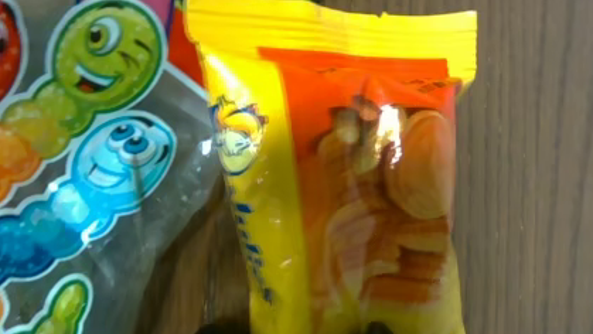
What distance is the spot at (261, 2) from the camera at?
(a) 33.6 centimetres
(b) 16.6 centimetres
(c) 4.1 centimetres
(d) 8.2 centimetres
d
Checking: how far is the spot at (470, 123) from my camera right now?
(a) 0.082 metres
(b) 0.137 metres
b
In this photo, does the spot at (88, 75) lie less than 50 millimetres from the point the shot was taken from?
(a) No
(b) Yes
a
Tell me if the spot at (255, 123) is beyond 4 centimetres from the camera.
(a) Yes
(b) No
a
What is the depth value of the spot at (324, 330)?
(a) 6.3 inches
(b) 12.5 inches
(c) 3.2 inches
c
